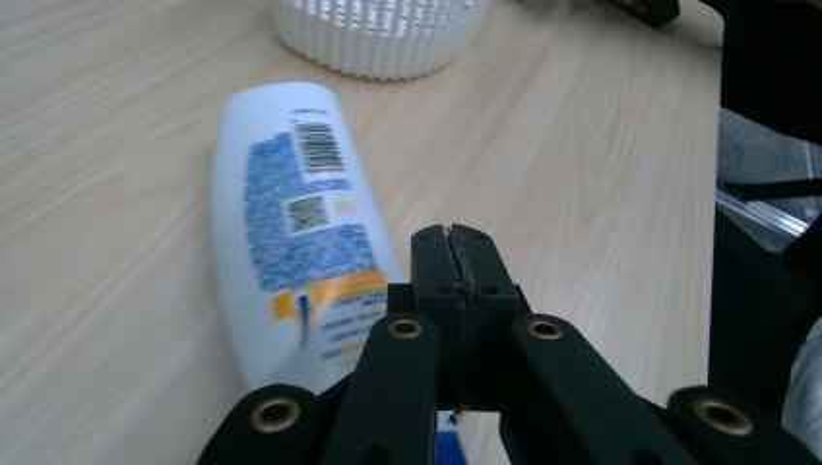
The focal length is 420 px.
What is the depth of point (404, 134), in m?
0.225
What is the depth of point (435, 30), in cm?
22.1
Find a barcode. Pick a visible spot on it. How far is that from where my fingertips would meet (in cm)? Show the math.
Where the fingertips would meet: pixel (449, 256), depth: about 11.2 cm
Barcode: pixel (315, 134), depth: about 16.1 cm
Forward = object depth - fingertip depth = 16.1 - 11.2 = 4.9 cm
Right of the fingertips: about -4.7 cm
Down from the fingertips: about -4.4 cm
Straight-line distance = sqrt(forward^2 + right^2 + down^2) = sqrt(4.9^2 + (-4.7)^2 + (-4.4)^2) = 8.1 cm
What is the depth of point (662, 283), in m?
0.205
